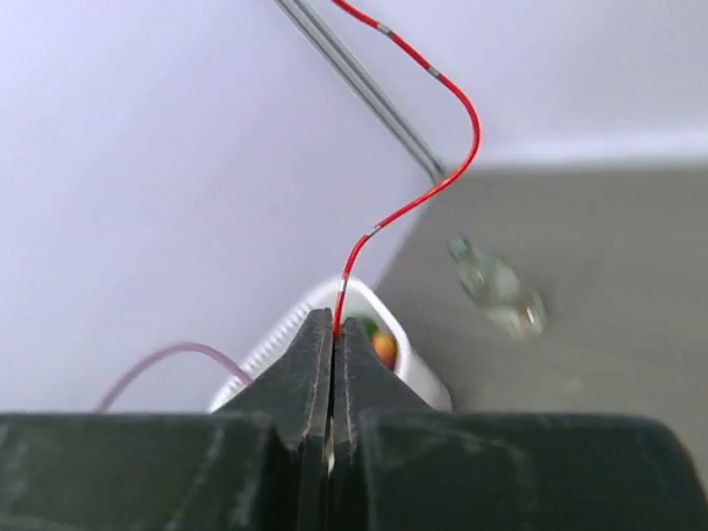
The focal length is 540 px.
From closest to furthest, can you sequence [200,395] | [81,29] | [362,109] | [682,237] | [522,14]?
[682,237] → [522,14] → [81,29] → [200,395] → [362,109]

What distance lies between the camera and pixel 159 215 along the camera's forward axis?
0.804 m

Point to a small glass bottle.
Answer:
[499, 292]

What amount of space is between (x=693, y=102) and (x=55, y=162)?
2.703ft

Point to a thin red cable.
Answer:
(436, 191)

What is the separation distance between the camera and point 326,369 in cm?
10.3

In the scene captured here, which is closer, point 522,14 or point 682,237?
point 682,237

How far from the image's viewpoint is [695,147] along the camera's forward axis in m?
0.681

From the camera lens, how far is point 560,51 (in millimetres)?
684

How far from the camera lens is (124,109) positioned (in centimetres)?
75.8

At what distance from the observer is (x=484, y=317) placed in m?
0.751

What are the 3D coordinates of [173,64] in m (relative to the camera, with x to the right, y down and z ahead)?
(-0.271, -0.302, 0.789)

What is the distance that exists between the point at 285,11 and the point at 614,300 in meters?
0.673

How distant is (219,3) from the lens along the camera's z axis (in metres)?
0.816

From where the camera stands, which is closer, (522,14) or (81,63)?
(522,14)

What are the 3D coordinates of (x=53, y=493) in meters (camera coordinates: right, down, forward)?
(-0.018, 0.014, 0.031)

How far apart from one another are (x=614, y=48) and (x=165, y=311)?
2.351 ft

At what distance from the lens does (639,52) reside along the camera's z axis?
62.4cm

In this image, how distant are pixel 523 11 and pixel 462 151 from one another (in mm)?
355
